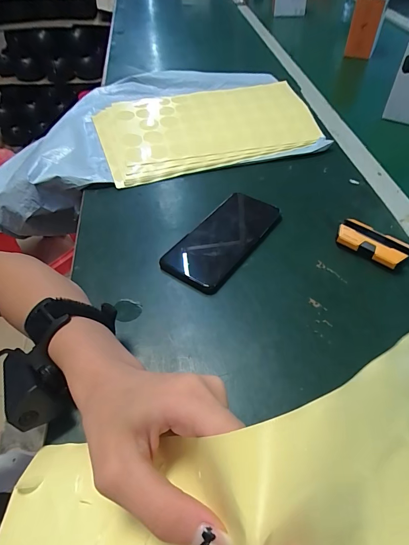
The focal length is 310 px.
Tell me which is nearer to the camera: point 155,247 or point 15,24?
point 155,247

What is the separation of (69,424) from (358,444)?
216mm

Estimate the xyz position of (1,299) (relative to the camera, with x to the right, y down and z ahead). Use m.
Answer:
(-0.175, 0.025, 0.285)

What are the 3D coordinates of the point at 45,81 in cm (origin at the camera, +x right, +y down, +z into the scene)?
(-86.6, -103.7, 191.8)

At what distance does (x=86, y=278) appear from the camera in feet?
1.121

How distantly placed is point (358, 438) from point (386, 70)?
3.485ft

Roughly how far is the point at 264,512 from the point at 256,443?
2.5cm

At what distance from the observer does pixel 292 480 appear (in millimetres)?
107

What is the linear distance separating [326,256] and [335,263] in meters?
0.013

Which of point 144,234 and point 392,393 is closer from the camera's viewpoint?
point 392,393

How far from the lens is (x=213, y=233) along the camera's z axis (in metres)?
0.370

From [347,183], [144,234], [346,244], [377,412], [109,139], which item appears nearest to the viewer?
[377,412]

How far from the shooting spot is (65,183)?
46.1cm

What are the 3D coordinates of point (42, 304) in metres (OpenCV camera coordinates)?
(-0.120, 0.026, 0.242)

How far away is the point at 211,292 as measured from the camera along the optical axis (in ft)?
1.065

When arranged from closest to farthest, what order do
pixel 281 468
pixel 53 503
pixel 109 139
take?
1. pixel 281 468
2. pixel 53 503
3. pixel 109 139

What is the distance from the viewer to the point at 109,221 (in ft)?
1.335

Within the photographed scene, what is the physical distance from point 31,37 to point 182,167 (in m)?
1.897

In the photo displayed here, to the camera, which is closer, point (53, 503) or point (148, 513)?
point (148, 513)

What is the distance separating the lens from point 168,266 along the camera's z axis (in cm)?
34.6

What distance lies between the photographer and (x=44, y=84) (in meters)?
1.912

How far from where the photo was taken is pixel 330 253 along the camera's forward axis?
352mm

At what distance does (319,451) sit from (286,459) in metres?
0.015
